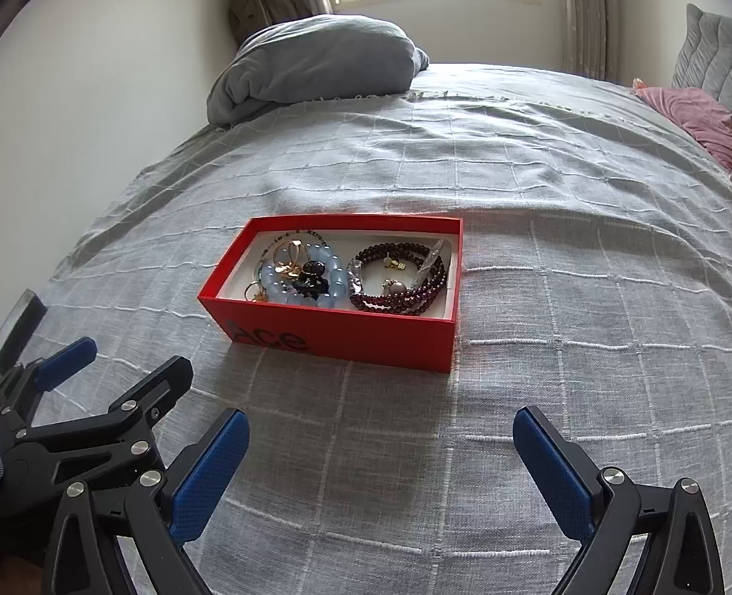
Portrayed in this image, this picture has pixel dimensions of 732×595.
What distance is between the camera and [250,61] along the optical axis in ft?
1.997

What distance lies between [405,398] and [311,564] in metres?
0.120

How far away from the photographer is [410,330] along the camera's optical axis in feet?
0.559

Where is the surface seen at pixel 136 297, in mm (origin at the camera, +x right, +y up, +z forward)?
(-293, 6, 328)

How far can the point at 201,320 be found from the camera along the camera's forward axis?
0.897 ft

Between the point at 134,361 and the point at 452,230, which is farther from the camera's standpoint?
the point at 134,361

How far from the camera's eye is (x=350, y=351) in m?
0.205

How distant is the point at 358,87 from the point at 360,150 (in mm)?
382

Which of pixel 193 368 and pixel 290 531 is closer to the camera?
pixel 290 531

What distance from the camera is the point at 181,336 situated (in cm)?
26.5

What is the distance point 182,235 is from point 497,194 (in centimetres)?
41.5

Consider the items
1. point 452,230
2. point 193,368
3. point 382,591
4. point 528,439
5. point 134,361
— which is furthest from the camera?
point 134,361

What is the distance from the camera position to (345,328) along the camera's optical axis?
0.185 m

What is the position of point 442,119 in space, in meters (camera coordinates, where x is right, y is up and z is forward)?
(0.135, 0.330, 0.507)

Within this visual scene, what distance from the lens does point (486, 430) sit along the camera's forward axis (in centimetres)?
16.6

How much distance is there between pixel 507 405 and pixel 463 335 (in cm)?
5.9

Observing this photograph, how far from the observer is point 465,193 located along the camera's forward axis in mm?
325
